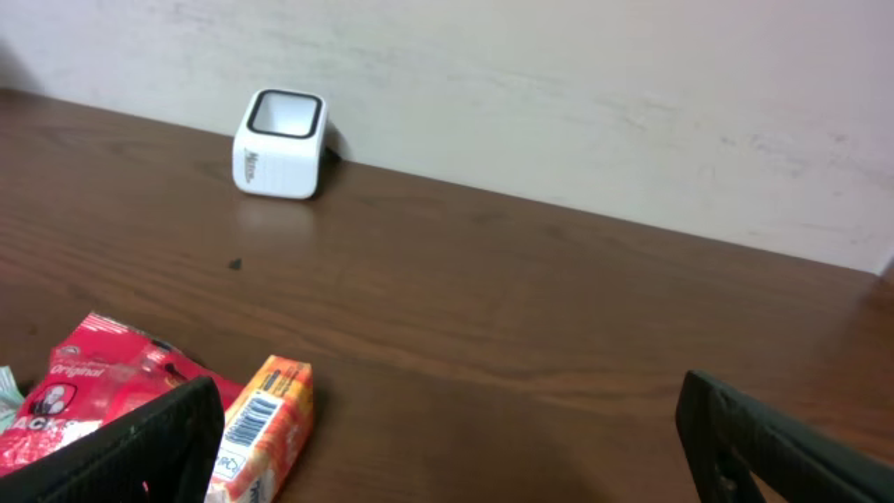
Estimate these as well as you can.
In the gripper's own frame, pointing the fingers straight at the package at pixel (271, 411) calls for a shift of 82 mm to the left and 88 mm down.
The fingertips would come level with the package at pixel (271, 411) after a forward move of 90 mm.
